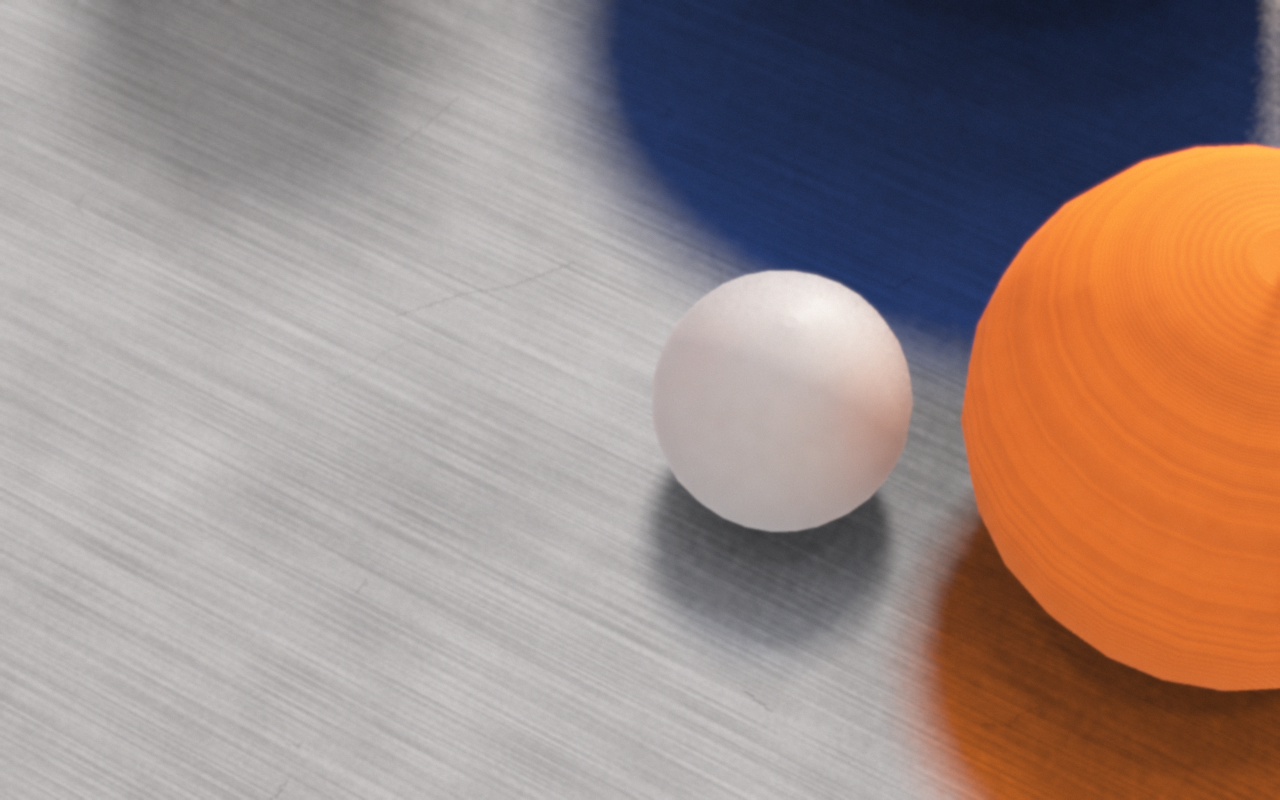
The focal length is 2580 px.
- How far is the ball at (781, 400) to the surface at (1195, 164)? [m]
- about 0.067 meters
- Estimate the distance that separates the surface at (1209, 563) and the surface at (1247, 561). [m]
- about 0.005 meters
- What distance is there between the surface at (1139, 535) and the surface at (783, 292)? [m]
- about 0.069 meters
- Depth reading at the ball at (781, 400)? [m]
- about 0.375 meters
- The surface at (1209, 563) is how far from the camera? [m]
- about 0.341 meters
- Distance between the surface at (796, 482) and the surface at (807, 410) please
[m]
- about 0.011 meters
